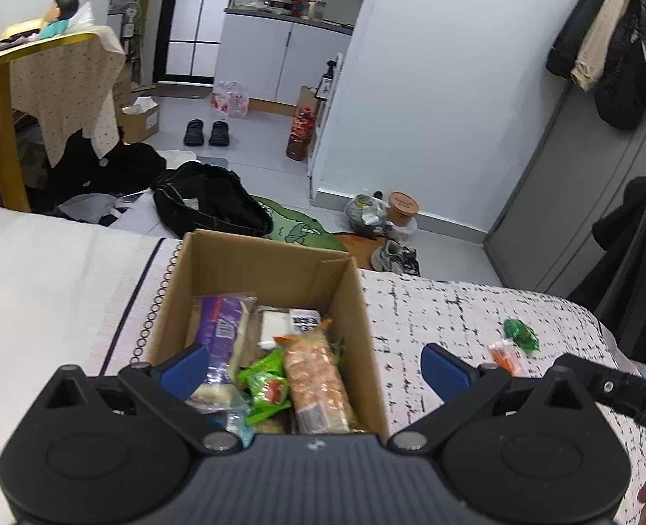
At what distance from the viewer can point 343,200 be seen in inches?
55.19

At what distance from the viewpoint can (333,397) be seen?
0.712 feet

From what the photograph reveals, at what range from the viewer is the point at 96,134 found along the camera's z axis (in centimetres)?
65.8

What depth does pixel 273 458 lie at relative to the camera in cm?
5.3

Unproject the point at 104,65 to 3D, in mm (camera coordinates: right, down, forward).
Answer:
(-495, -456, 511)

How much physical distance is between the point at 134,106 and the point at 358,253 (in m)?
1.431

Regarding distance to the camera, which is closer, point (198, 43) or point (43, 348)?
point (43, 348)

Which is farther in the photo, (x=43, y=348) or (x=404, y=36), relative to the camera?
(x=404, y=36)

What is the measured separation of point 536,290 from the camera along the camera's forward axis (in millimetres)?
1162

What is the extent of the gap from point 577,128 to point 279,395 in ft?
4.871

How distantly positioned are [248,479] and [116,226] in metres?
0.983

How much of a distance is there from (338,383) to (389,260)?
913 mm

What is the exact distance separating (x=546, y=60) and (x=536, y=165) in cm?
50.8

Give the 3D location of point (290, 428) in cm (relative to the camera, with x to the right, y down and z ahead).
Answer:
(-2.5, 12.9, 22.8)

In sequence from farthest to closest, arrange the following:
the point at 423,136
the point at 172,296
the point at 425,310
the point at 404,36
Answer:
the point at 423,136
the point at 404,36
the point at 425,310
the point at 172,296

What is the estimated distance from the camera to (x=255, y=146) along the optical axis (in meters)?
1.725

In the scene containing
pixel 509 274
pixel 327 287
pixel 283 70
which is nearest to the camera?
pixel 327 287

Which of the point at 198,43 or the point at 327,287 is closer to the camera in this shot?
the point at 327,287

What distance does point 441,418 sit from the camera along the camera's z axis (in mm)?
67

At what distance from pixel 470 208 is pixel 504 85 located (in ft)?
2.066

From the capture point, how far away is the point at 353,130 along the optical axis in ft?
4.084

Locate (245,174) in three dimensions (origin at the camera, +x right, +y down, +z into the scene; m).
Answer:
(-0.368, -0.419, 1.474)

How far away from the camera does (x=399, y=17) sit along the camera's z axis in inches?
35.72
